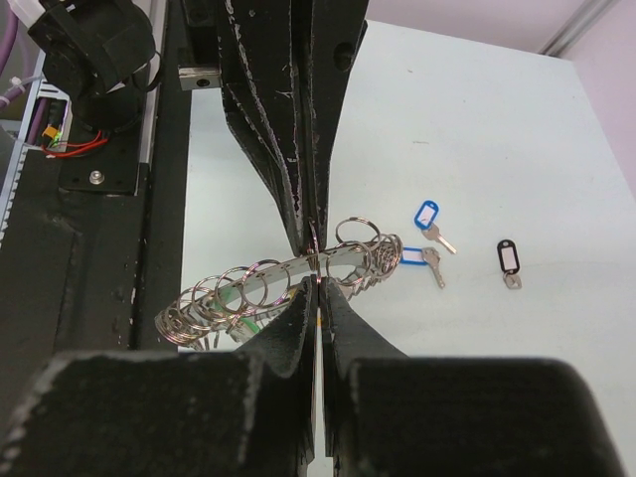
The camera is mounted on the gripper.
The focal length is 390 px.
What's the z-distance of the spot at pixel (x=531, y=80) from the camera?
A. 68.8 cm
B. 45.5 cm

A

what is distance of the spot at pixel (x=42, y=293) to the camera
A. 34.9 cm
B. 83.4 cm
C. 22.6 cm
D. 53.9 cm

A

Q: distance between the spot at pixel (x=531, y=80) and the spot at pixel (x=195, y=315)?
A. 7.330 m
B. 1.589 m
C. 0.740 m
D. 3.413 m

C

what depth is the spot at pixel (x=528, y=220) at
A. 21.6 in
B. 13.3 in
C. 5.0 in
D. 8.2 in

A

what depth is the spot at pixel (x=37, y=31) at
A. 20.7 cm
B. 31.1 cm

B

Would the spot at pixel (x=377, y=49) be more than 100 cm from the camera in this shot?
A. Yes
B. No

B

